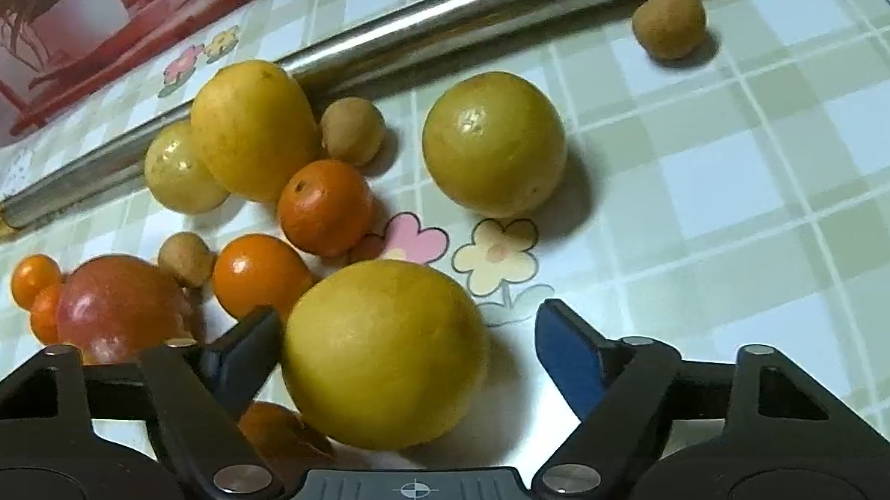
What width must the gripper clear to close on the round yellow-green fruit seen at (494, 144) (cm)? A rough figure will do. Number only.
5

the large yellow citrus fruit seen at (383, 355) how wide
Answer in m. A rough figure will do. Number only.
0.05

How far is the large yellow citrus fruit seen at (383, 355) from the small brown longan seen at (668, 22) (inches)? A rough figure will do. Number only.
6

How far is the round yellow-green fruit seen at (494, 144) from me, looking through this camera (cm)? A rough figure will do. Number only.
17

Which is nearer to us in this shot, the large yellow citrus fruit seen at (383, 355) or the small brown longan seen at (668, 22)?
large yellow citrus fruit

